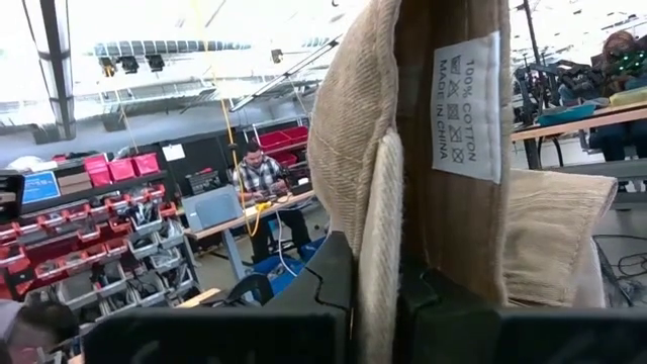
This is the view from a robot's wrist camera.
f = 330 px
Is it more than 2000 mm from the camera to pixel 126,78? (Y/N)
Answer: Y
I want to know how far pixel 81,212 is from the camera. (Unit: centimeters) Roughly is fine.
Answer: That's 200 cm.
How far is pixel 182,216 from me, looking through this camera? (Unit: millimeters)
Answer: The camera is 2395 mm from pixel 182,216.
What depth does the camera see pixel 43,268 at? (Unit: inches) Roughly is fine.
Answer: About 75 in.
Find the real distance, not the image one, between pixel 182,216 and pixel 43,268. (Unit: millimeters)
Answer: Just about 826 mm.
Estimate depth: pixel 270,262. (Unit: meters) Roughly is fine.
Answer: Somewhere near 3.04 m.
